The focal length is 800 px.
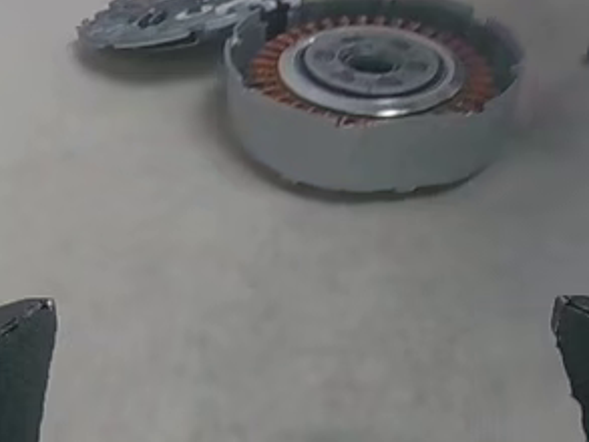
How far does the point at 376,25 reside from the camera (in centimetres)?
28.6

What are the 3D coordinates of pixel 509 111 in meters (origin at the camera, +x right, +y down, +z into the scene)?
(0.063, -0.032, 0.244)

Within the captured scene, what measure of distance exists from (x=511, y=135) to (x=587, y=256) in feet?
0.196

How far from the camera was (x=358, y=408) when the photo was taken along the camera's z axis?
0.174 metres

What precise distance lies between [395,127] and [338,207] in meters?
0.027

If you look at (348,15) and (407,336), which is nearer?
(407,336)

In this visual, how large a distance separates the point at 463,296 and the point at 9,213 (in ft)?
0.429

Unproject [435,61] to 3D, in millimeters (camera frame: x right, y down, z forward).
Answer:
(45, -51, 263)

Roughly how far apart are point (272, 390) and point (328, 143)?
0.082 metres

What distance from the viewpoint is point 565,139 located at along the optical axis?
258mm

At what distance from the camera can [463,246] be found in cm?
21.7

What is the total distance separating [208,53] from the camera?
0.307 metres

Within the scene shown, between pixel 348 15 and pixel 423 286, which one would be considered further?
pixel 348 15

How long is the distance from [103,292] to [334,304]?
0.060 metres

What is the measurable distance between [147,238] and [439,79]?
0.105m

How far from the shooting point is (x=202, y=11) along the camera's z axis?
30.1cm

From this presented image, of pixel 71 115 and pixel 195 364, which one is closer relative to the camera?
pixel 195 364

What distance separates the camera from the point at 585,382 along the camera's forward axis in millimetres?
98

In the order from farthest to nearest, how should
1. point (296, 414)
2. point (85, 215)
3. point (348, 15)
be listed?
point (348, 15) → point (85, 215) → point (296, 414)

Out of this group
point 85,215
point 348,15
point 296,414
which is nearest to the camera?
point 296,414

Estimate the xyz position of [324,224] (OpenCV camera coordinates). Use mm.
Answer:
(8, 1, 226)

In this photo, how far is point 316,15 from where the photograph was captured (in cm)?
28.9

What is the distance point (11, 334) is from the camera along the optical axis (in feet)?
0.271
